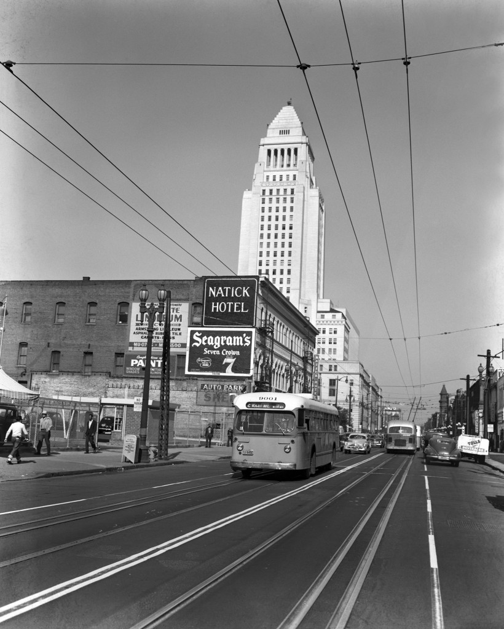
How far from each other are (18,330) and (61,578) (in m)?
59.5

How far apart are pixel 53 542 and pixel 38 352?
184ft

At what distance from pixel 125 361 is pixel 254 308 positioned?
13.1 meters

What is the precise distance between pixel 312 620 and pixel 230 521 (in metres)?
5.53

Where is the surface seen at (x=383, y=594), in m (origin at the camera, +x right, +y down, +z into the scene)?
(1.36, 2.90, 6.59)

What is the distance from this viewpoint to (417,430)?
57219 millimetres

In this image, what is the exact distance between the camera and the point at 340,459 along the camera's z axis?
37.4 metres

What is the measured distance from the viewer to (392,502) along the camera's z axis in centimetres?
1531

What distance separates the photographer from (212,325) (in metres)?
57.6

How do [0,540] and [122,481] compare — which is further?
[122,481]

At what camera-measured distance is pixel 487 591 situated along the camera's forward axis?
689 cm

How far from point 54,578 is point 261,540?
140 inches

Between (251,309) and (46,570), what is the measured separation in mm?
50596

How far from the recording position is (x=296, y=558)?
8.19 meters

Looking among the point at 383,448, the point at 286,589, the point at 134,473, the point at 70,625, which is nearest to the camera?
the point at 70,625

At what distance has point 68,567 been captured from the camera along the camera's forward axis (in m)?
7.13

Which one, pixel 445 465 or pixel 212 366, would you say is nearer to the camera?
pixel 445 465

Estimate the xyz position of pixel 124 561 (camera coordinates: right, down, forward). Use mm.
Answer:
(-1501, 2912, 7512)

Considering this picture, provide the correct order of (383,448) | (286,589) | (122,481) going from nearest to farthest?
(286,589)
(122,481)
(383,448)

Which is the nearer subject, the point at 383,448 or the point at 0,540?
the point at 0,540

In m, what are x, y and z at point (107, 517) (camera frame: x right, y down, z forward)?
(-2.47, 3.47, 10.91)

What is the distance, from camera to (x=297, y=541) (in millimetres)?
9430

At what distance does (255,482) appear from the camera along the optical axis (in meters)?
19.3
